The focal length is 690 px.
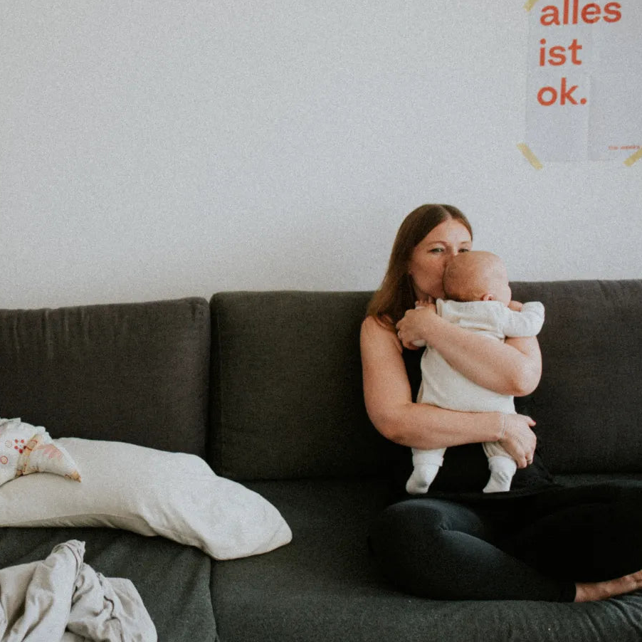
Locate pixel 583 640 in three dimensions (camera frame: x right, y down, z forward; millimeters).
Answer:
(454, 553, 1202)

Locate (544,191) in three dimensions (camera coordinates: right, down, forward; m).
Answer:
(0.67, -0.39, 2.08)

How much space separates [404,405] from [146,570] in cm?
64

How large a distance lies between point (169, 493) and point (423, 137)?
125 centimetres

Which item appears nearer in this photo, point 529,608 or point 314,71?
point 529,608

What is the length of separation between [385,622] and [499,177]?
1.35 meters

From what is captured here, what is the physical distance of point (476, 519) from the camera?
1.42 m

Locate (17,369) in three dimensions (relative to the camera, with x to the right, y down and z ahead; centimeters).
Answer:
(-75, 12, 169)

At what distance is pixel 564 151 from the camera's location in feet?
6.77

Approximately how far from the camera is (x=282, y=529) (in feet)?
4.86

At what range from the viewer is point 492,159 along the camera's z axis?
2060 millimetres

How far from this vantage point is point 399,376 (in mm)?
1600

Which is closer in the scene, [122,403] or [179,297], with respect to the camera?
[122,403]

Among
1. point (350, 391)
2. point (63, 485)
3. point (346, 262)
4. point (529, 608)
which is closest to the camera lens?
point (529, 608)

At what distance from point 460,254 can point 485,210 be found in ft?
1.66

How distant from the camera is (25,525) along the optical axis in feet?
4.87

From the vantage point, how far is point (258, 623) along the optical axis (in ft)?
4.00

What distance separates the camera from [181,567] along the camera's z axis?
136 centimetres

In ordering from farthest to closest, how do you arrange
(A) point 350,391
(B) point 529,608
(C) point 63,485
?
(A) point 350,391 > (C) point 63,485 > (B) point 529,608

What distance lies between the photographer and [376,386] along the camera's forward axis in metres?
1.59

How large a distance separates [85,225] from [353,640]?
4.56ft

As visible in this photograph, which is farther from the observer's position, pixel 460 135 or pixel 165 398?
pixel 460 135

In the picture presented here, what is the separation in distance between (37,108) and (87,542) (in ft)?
4.07
